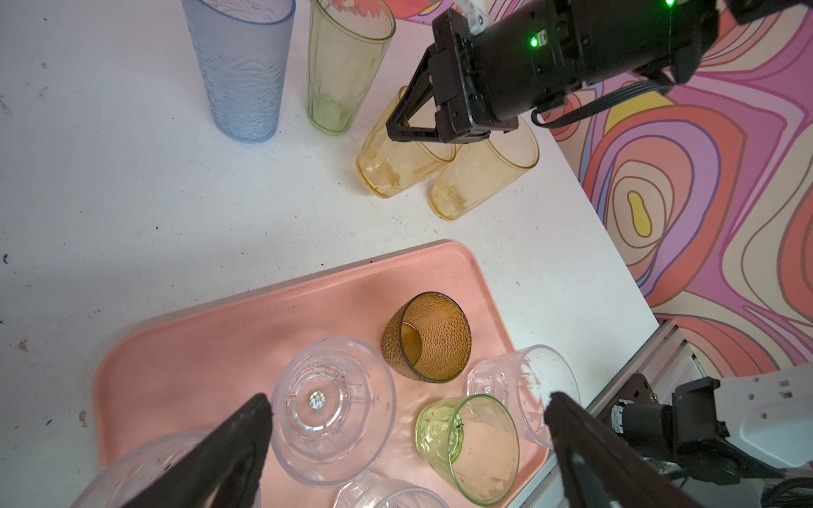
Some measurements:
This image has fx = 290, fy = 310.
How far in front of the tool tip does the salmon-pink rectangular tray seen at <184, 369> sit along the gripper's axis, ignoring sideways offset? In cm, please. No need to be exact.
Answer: Roughly 11 centimetres.
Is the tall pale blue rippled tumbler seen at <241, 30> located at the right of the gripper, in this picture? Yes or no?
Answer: No.
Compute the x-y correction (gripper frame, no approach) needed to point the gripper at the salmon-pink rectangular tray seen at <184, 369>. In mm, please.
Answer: Left by 180 millimetres, down by 97 millimetres.
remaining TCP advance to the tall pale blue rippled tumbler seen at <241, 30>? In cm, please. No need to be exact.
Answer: Roughly 20 centimetres.
